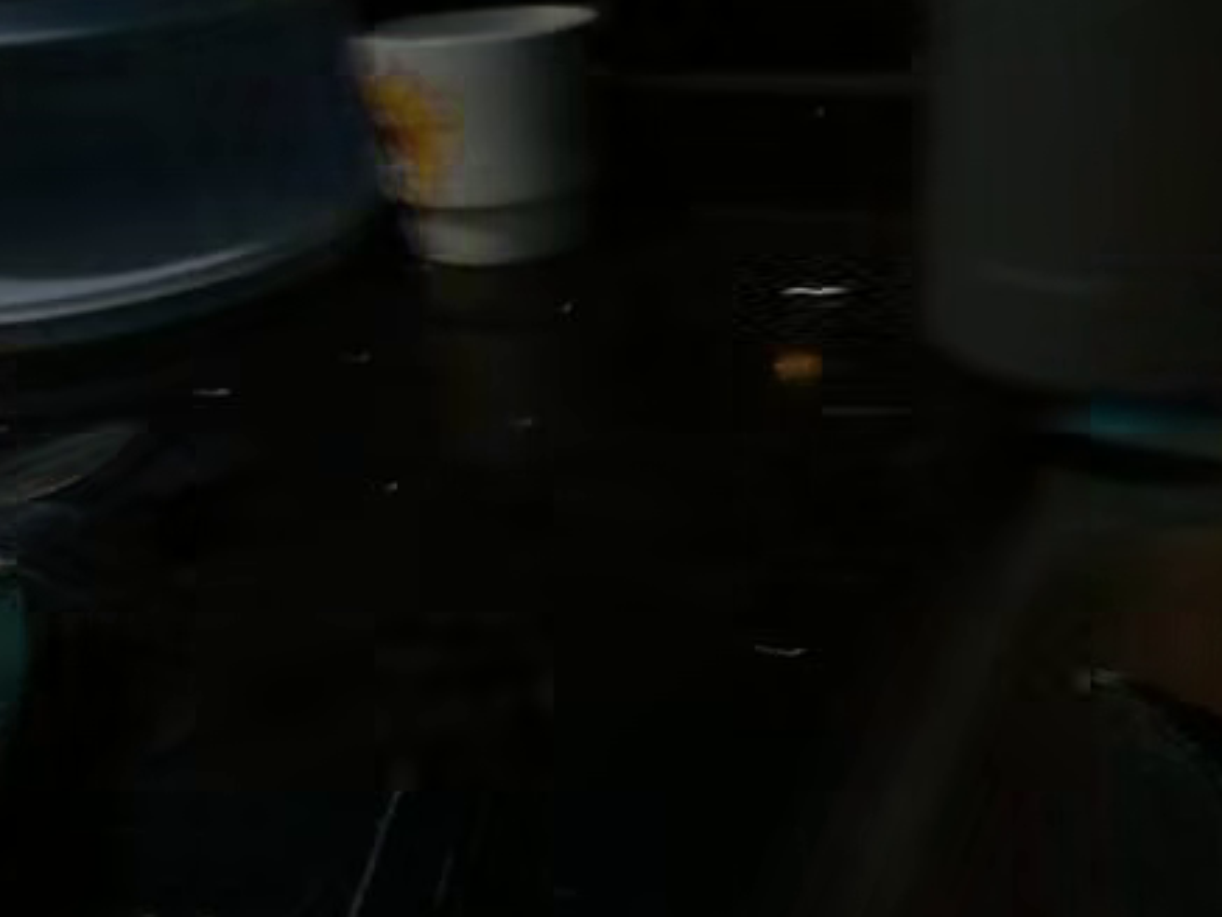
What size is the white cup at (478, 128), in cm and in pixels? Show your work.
Physical size: about 9.9 cm
Edge pixels: (478, 12), (478, 264)
Size in pixels = 264 - 12 = 252 px
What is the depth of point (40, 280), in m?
0.39
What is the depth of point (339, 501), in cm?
28.6
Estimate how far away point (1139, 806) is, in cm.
9.8
